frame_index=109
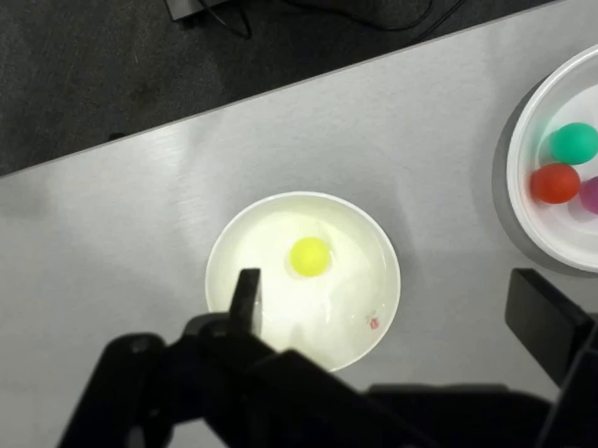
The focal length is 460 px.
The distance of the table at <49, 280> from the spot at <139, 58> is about 0.853 m.
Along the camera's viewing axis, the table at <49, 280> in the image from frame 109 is 0.494 m out.
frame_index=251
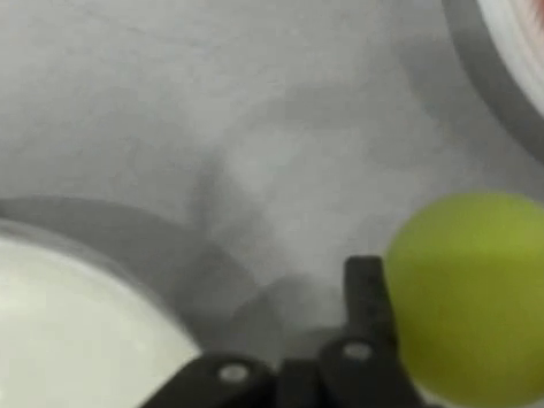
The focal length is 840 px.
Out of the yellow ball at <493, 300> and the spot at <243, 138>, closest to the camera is the yellow ball at <493, 300>.
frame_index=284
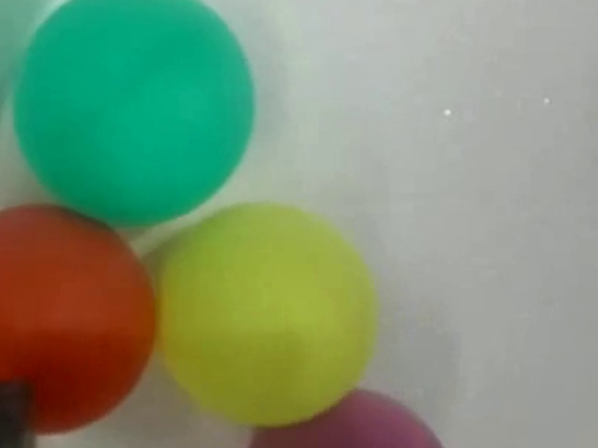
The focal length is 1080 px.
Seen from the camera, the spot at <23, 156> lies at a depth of 0.185 m.
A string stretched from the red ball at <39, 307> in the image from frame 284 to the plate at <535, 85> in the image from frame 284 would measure 0.110 m.
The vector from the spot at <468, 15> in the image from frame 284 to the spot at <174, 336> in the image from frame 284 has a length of 0.085 m.
